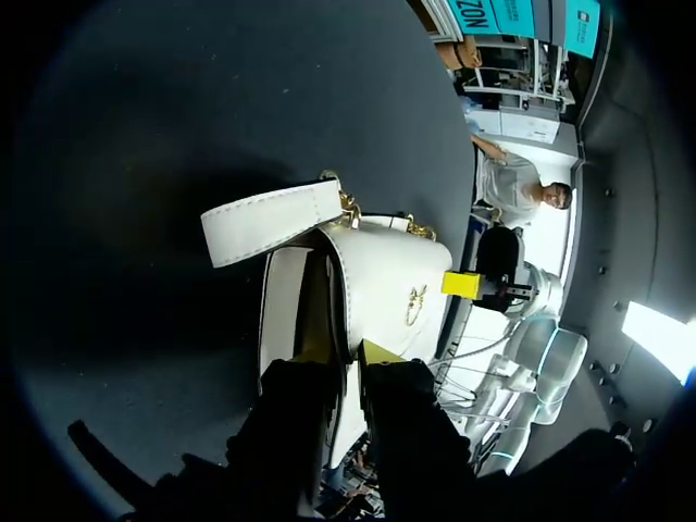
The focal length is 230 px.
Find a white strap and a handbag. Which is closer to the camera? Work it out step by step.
White strap: pixel (243, 228), depth ~ 6.2 cm
Handbag: pixel (351, 276), depth ~ 9.7 cm
Depths: 6.2 < 9.7
Closer to the camera: white strap
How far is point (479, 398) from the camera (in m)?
1.369
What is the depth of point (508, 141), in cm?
335.7
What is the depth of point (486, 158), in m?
1.312
